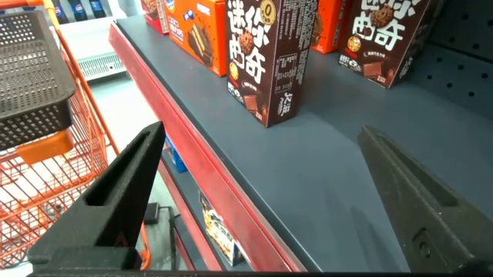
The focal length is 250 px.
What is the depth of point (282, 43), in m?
0.249
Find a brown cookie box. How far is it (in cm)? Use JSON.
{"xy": [265, 62], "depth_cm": 26.9}
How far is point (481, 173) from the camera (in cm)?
26.0
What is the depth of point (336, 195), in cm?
23.8
